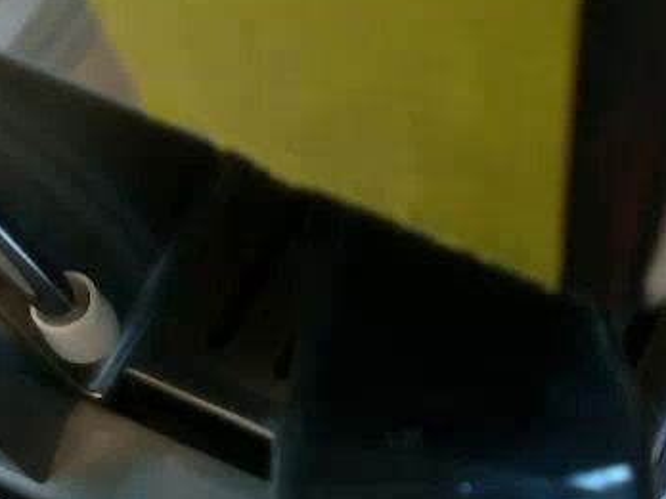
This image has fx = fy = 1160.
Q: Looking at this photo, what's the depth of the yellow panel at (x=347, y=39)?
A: From where the picture was taken, the yellow panel at (x=347, y=39) is about 2.0 in away.
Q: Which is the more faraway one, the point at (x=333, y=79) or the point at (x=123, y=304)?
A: Measured from the camera, the farther of the point at (x=333, y=79) and the point at (x=123, y=304) is the point at (x=123, y=304).
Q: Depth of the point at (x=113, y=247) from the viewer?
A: The camera sees the point at (x=113, y=247) at a depth of 9.6 in.
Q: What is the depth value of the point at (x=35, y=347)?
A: In camera coordinates, the point at (x=35, y=347) has a depth of 9.1 in.
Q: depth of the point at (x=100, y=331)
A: The point at (x=100, y=331) appears at a camera distance of 9.0 in.
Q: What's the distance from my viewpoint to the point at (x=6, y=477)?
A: The camera's distance to the point at (x=6, y=477) comes out to 9.9 in.
